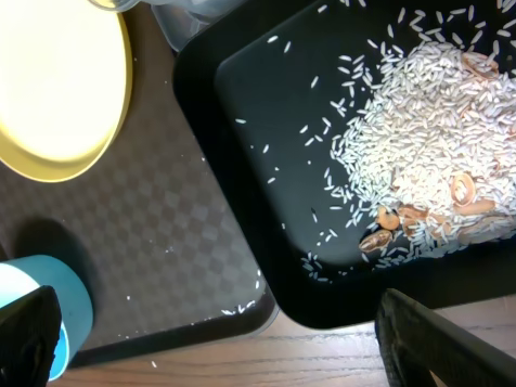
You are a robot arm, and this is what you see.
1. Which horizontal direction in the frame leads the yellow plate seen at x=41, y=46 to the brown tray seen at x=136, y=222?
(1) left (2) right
(2)
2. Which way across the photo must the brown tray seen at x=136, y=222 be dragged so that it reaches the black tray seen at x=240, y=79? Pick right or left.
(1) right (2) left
(1)
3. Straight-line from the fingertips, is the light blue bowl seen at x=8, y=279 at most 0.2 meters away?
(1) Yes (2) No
(2)
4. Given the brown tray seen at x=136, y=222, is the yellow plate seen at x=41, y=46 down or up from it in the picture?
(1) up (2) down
(1)
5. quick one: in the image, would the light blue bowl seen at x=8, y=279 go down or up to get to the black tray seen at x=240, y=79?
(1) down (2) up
(2)
